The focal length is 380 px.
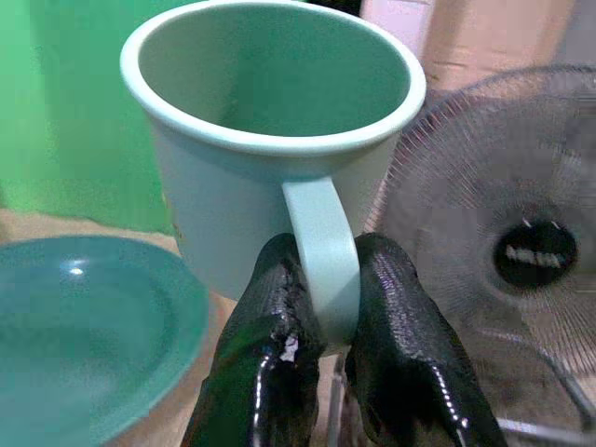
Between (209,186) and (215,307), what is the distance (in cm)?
21.8

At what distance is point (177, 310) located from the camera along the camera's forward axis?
268mm

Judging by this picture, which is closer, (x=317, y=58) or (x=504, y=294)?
(x=317, y=58)

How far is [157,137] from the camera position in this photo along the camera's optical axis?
0.10 metres

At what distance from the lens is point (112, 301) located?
11.25 inches

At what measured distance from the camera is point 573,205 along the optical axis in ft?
1.40

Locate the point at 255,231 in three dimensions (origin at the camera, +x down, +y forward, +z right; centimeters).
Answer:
(0.3, 10.3, -1.2)

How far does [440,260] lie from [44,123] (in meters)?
0.47

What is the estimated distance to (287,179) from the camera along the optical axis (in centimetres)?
8.5

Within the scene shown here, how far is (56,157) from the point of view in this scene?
38.5cm

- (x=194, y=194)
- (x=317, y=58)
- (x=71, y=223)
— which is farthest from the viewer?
(x=71, y=223)

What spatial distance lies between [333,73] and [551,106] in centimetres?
39.9

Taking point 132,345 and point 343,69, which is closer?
point 343,69

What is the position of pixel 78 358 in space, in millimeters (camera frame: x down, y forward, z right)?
(90, 241, -141)

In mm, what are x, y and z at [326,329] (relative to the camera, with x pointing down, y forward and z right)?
(21, 72, 5)

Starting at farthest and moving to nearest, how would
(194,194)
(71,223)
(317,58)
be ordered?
(71,223) → (317,58) → (194,194)

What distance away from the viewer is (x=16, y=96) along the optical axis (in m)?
0.36

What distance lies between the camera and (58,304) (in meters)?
0.29

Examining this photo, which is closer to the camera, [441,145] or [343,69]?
[343,69]

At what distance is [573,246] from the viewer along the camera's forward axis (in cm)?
43.4

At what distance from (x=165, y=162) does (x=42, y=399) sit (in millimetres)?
193

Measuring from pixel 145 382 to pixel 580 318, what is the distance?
0.50 m

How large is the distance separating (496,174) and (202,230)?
428 millimetres
